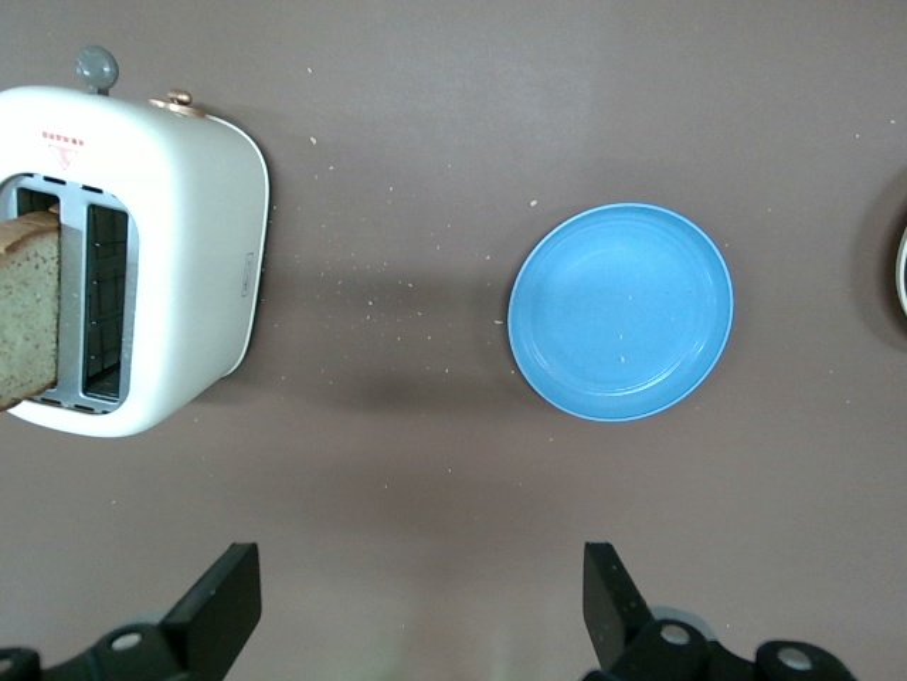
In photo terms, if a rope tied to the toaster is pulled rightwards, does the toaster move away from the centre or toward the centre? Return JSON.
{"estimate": "toward the centre"}
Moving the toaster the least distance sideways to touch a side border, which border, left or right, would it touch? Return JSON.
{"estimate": "left"}
